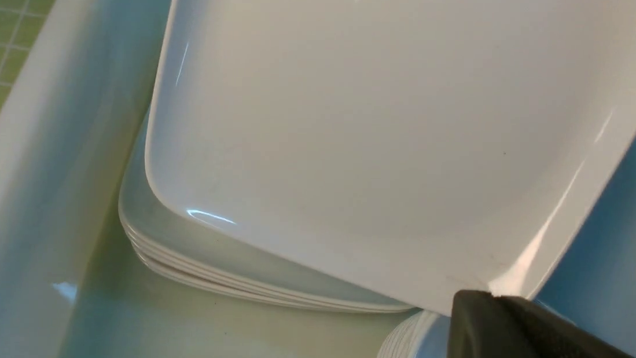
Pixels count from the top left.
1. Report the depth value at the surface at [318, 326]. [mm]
approx. 390 millimeters
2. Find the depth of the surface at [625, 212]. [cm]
approx. 34.5 centimeters
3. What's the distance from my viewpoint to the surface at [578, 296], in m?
approx. 0.369 meters
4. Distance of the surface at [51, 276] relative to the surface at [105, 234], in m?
approx. 0.072 meters
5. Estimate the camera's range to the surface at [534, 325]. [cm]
approx. 9.8 centimeters
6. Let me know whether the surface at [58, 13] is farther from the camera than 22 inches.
no
